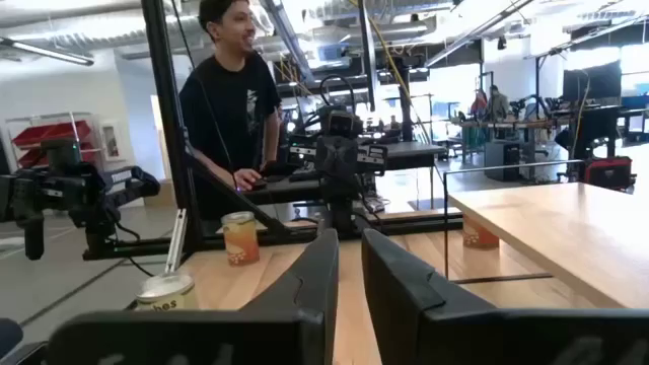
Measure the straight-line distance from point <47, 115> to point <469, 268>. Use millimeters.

6010 mm

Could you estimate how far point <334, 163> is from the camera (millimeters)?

Around 573 mm.

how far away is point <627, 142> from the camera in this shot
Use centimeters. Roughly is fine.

It's about 354 cm away.

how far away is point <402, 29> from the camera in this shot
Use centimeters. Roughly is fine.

460 cm or so.

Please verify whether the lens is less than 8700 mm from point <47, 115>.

yes

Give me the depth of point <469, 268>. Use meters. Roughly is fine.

Close to 0.57 m.

